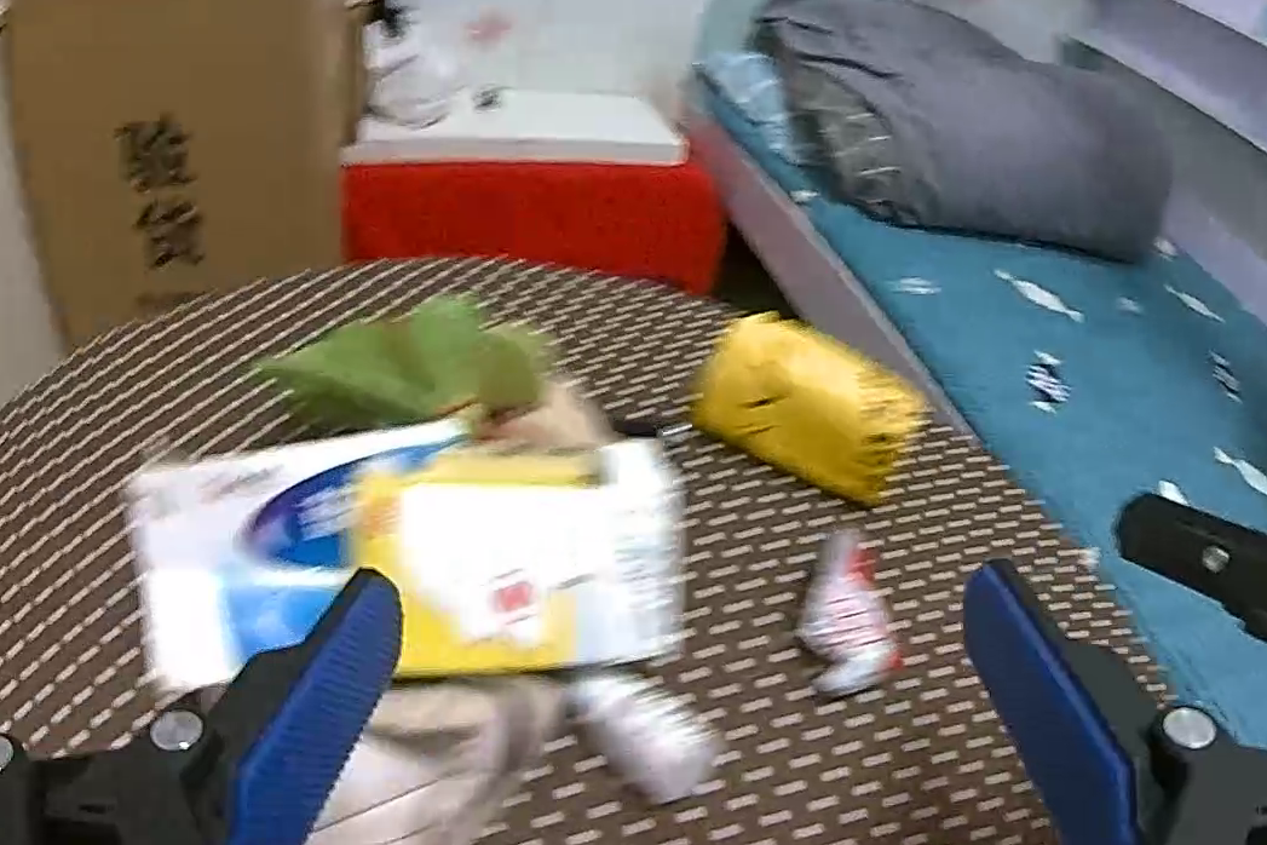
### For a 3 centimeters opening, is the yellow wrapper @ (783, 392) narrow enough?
no

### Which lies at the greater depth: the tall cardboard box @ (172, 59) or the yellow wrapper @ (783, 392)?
the tall cardboard box

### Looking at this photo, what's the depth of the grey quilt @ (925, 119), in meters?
1.203 meters

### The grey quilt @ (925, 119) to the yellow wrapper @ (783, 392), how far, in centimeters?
107.1 centimeters

